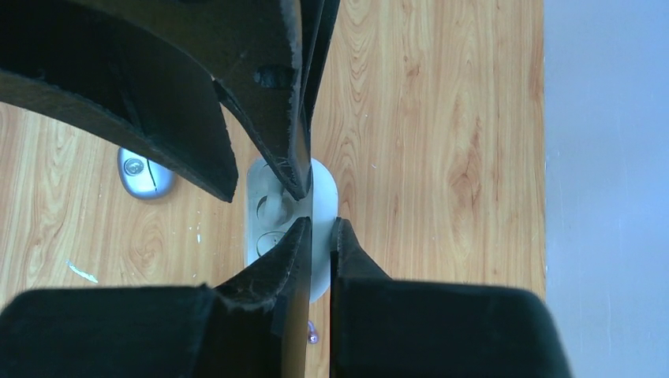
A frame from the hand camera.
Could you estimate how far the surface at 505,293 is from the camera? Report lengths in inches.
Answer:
1.4 in
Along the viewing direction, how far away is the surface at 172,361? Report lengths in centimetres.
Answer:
3.1 cm
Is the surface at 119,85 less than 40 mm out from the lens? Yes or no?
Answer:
no
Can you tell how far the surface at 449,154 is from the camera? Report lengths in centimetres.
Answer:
46.6 cm
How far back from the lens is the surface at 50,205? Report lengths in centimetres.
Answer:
31.1 cm
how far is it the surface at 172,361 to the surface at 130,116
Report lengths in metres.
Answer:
0.070 m
